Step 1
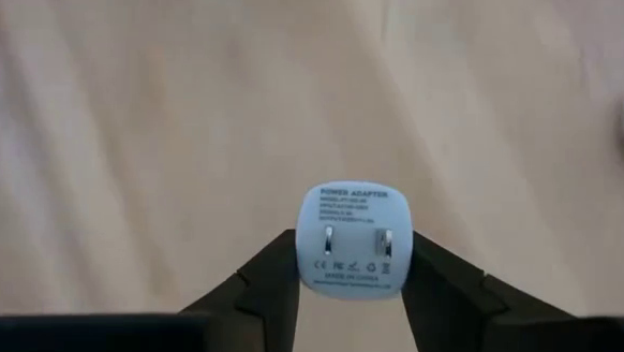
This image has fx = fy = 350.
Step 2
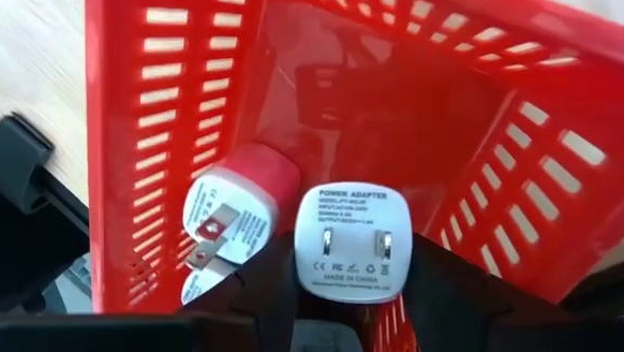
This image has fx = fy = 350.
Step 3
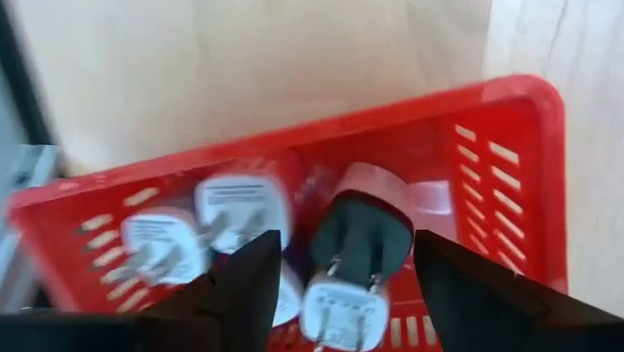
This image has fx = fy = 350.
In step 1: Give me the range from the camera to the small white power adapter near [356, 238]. 86 millimetres
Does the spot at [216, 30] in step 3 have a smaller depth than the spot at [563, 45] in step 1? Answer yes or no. yes
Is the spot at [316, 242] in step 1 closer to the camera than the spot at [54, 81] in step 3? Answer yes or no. yes
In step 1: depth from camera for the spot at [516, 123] 205 millimetres
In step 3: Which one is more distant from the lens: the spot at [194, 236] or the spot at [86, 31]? the spot at [86, 31]
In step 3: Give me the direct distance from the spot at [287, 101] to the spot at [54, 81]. 102 millimetres
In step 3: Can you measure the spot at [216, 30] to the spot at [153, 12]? 25 millimetres
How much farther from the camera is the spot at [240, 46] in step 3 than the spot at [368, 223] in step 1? 42 millimetres
